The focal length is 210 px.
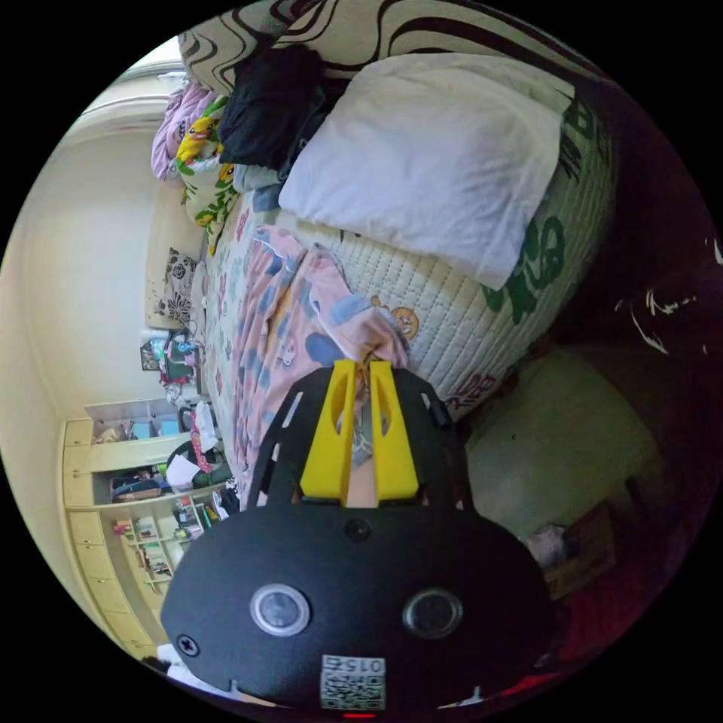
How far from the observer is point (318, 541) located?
0.042 meters

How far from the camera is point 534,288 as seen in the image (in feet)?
0.380

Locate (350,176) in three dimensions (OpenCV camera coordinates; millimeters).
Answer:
(-13, -192, 162)

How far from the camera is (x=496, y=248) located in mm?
98

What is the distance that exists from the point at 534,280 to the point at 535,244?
0.026m

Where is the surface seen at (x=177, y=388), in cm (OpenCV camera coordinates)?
(-195.1, 20.1, 172.4)

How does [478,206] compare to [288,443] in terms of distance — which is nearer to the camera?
[288,443]

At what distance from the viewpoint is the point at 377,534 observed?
44 mm

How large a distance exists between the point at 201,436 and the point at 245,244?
1.523 meters

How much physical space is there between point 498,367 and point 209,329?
50.52 inches

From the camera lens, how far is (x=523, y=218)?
88 millimetres

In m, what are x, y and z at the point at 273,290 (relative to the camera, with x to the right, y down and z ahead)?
(-0.136, -0.118, 0.292)

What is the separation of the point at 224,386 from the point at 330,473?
2.585 ft

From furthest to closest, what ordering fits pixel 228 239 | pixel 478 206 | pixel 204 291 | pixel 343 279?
1. pixel 204 291
2. pixel 228 239
3. pixel 343 279
4. pixel 478 206

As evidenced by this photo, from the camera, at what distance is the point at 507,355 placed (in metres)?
0.153

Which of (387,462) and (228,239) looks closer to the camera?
(387,462)

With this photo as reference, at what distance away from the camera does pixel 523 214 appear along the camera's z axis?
0.286 ft

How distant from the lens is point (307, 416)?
0.084 meters

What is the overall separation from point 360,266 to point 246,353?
313 mm

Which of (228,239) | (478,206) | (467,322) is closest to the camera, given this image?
(478,206)

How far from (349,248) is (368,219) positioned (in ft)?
0.166

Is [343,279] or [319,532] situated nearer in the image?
[319,532]

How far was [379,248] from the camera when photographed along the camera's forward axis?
0.170 meters
